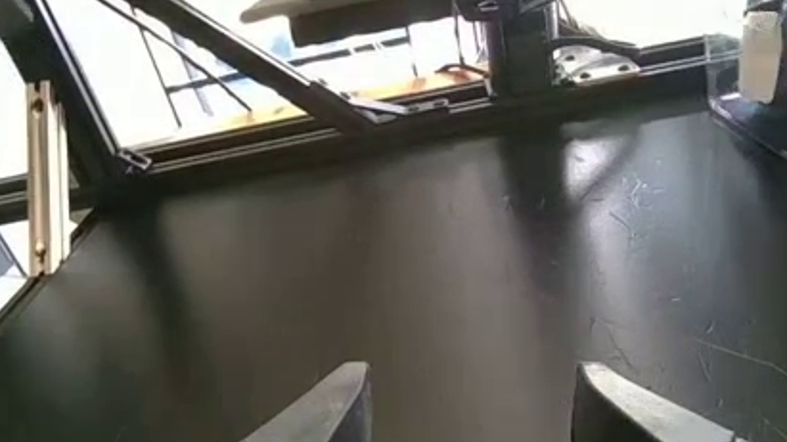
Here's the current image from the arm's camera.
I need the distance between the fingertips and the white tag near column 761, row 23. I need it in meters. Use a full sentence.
Right now, the white tag near column 761, row 23 is 0.340 metres from the gripper tips.
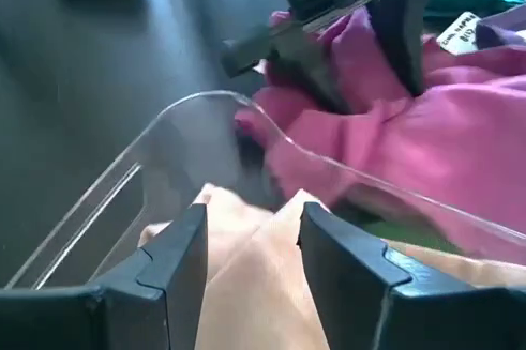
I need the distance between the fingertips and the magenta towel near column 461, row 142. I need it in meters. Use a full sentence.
Right now, the magenta towel is 0.182 metres from the gripper tips.
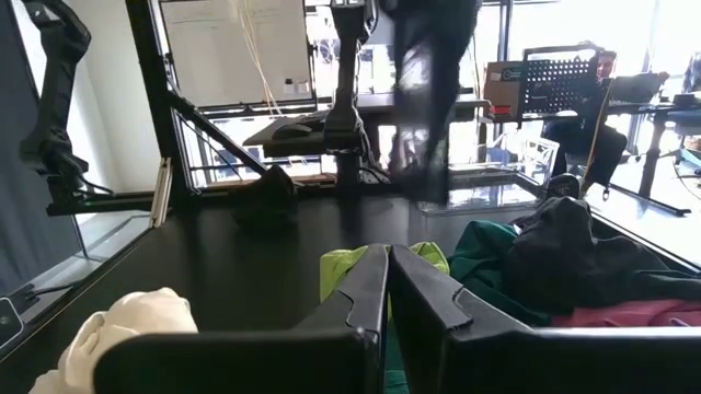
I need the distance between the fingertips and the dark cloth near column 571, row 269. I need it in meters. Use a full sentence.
Right now, the dark cloth near column 571, row 269 is 0.284 metres from the gripper tips.
